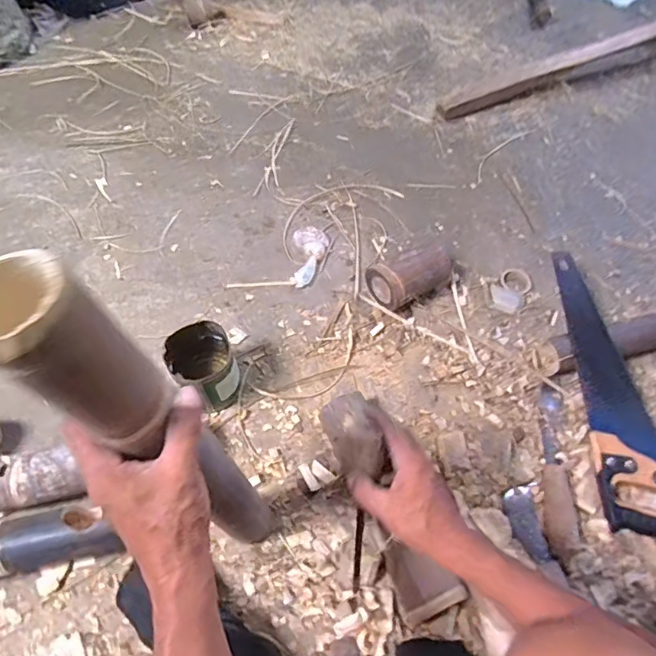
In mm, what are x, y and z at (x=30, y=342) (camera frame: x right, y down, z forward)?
(-143, 7, 239)

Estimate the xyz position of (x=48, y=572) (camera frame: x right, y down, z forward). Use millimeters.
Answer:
(-383, 335, 680)

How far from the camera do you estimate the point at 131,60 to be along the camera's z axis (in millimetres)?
1264

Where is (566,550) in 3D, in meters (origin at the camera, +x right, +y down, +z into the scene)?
(0.325, 0.303, 0.678)

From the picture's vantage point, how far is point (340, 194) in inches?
41.31

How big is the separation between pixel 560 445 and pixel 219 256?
677mm

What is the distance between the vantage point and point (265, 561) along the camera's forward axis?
2.236ft

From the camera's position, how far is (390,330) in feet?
2.840

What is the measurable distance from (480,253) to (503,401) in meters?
0.317

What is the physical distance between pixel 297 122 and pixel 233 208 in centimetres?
29.9

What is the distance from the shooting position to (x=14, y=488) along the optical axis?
670 millimetres

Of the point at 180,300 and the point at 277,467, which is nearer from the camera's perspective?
the point at 277,467

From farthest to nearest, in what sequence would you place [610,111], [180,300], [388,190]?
[610,111]
[388,190]
[180,300]

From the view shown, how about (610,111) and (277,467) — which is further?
(610,111)

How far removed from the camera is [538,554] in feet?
2.208

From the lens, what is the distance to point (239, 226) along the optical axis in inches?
39.44

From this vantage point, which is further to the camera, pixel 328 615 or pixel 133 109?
pixel 133 109

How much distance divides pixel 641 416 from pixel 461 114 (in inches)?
30.93

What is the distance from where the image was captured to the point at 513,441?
2.509ft

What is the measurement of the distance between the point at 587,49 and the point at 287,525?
4.256 ft

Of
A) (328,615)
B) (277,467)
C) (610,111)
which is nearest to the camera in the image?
(328,615)

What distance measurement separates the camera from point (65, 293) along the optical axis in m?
0.250

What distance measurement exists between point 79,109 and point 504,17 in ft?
3.790
